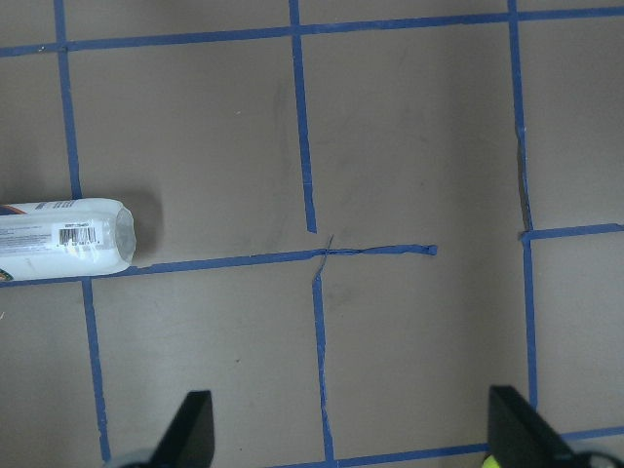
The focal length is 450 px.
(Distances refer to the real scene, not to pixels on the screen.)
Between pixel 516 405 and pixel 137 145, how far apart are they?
443 millimetres

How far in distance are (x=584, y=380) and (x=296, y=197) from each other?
387 mm

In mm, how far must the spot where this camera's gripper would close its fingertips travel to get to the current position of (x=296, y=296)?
332

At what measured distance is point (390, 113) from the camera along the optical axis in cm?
48.4

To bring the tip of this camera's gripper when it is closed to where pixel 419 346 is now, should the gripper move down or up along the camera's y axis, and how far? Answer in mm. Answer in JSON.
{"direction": "down", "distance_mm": 65}

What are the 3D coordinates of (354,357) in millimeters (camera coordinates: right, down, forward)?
(45, 134, 498)

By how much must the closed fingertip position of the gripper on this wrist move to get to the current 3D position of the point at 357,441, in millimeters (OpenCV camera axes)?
(37, 171, 343)

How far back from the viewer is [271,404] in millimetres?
496

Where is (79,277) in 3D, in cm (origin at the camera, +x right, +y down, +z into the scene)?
(-24.7, 4.4, 47.8)

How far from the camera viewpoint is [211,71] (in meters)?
0.472

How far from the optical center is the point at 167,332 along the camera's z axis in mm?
486

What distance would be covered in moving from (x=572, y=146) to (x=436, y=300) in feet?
0.743

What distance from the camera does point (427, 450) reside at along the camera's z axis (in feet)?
1.670

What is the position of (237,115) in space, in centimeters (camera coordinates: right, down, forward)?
(-8.0, -12.6, 47.6)

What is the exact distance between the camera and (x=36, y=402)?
48.3cm

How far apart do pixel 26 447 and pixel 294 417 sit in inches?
11.44

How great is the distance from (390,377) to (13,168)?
459mm

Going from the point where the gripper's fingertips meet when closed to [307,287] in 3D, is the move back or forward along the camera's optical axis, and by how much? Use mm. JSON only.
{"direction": "forward", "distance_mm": 330}

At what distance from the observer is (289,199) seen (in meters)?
0.484

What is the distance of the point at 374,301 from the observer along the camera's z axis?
49.5cm

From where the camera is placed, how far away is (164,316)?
19.09 inches
